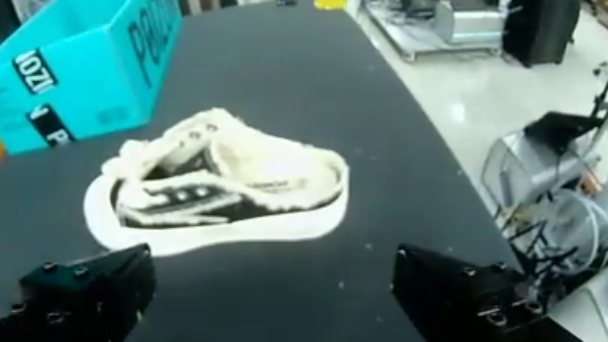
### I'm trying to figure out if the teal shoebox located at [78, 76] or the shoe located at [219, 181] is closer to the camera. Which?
Looks like the shoe.

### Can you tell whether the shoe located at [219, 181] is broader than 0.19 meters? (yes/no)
No.

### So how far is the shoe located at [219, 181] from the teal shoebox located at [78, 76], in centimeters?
roughly 28.5 centimeters

